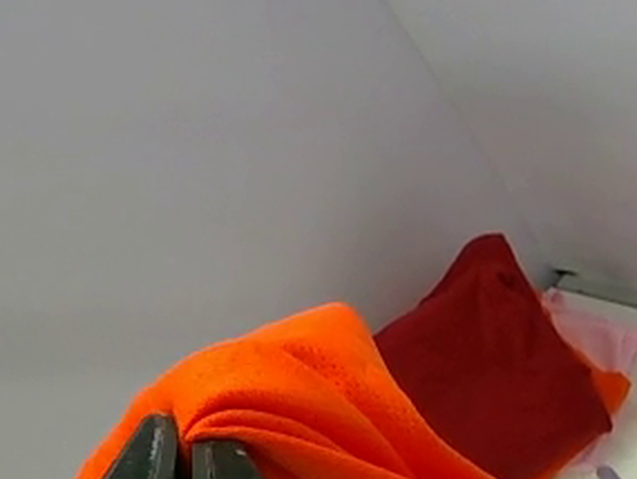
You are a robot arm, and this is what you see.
<question>Is the separation between the surface at (615, 30) and the camera under 200 centimetres?</question>
<answer>Yes</answer>
<question>Determine the distance from the surface at (519, 166) to the surface at (394, 305). Give it in cm. Tell me briefly.</question>
<answer>approx 19.3 centimetres</answer>
<question>Could you estimate how far the surface at (519, 166) is from the camera, in cm? Tell me briefly.</question>
<answer>The surface at (519, 166) sits about 96.9 centimetres away.</answer>
